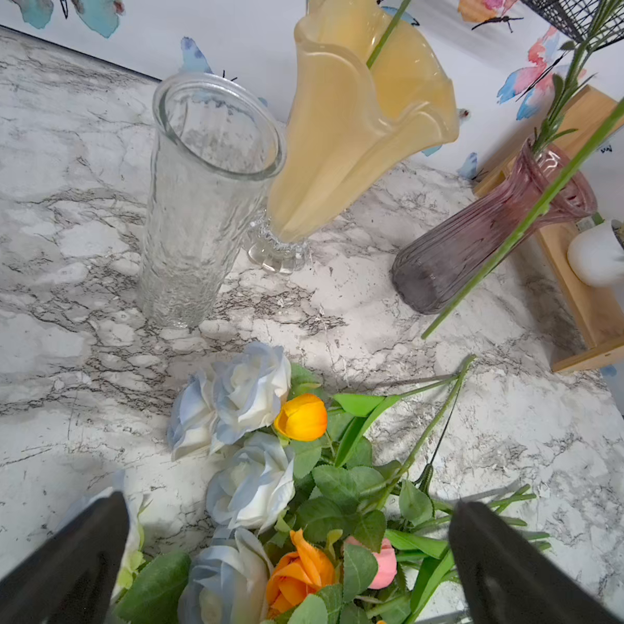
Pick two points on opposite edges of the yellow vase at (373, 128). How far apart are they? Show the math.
Real span ≈ 11.9 cm
Edges: (290, 115), (452, 141)
Apparent span = √((452 - 290)² + (141 - 115)²) = 164 px
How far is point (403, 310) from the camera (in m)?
0.488
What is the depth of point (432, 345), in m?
0.485
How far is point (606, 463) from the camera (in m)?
0.539
